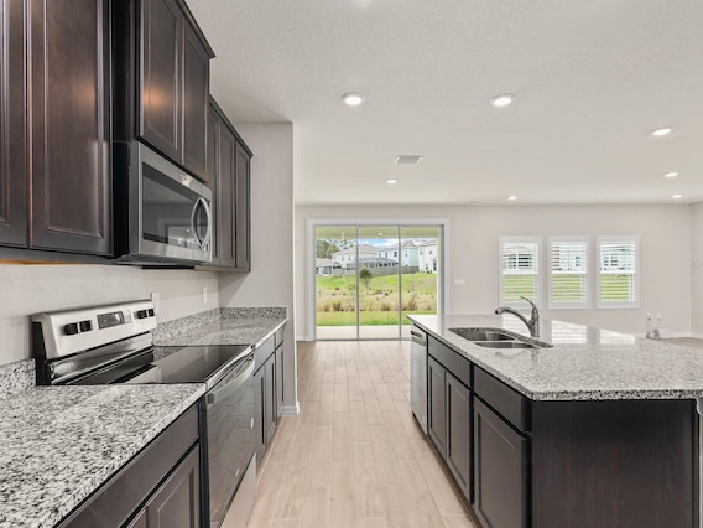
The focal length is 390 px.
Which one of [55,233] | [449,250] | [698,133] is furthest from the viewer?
[449,250]

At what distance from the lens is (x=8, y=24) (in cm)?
90

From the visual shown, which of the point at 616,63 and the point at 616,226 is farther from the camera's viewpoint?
the point at 616,226

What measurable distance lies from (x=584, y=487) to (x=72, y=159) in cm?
201

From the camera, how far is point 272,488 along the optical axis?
7.79 ft

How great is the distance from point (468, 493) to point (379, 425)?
53.8 inches

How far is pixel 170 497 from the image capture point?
1.15 metres

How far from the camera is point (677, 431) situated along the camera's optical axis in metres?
1.43

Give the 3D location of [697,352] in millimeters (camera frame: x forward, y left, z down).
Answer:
(1957, -1693, 433)

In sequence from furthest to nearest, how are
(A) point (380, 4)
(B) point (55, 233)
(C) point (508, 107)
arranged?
(C) point (508, 107) > (A) point (380, 4) > (B) point (55, 233)

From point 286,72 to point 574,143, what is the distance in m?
3.03

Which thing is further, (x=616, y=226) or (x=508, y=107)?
(x=616, y=226)

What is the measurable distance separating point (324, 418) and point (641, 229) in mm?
7460

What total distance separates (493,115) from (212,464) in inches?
124

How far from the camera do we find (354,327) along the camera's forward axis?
745 cm

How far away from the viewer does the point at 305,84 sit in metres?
2.66

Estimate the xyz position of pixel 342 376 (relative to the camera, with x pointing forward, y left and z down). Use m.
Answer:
(4.94, 0.12, 1.42)

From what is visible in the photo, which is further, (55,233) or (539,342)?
(539,342)

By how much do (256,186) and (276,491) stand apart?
2409 mm

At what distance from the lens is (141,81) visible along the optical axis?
1340mm

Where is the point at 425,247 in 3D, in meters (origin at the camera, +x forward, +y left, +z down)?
(7.58, -1.41, -0.33)

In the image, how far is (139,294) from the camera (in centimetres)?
221

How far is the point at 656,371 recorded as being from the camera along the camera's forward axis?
1.59 metres
